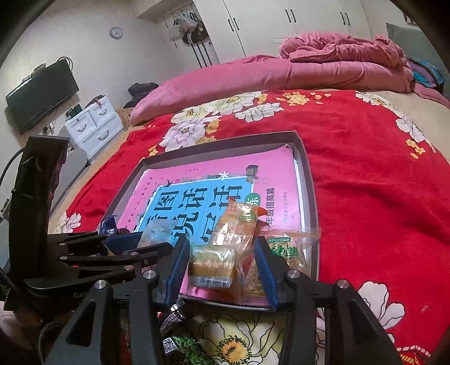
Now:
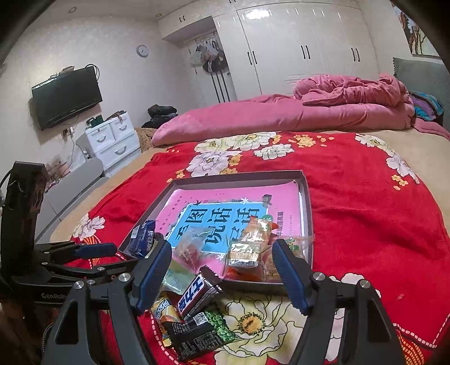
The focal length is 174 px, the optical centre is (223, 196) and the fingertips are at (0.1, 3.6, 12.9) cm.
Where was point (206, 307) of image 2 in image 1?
[173, 330]
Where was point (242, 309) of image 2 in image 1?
[222, 331]
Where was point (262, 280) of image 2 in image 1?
[244, 299]
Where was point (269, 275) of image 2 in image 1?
[252, 293]
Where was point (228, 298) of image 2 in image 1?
[202, 315]
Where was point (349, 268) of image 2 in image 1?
[369, 272]
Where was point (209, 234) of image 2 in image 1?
[178, 226]
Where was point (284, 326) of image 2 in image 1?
[275, 358]
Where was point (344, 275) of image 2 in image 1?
[363, 284]
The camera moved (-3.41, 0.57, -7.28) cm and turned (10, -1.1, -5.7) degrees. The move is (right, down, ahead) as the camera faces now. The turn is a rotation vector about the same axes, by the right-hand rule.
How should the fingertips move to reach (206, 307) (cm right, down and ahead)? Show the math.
Match in image 1: (173, 330)
Lens distortion: too large to triangulate
Depth ≈ 16.4 cm
Right of the camera ≈ -1.9 cm
Down from the camera ≈ 12.3 cm
From the fingertips = (right, down, depth) − fingertips = (-1.9, 12.3, 16.4) − (0.1, 3.6, 12.9) = (-2.0, 8.7, 3.5) cm
Is that point where the fingertips would close? no
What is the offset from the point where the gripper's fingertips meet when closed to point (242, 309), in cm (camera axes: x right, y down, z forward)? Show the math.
Match in image 1: (222, 331)
Lens distortion: too large to triangulate
Depth ≈ 16.7 cm
Right of the camera ≈ 2.3 cm
Down from the camera ≈ 12.9 cm
From the fingertips = (right, down, depth) − fingertips = (2.3, 12.9, 16.7) − (0.1, 3.6, 12.9) = (2.2, 9.3, 3.8) cm
Is that point where the fingertips would close? no
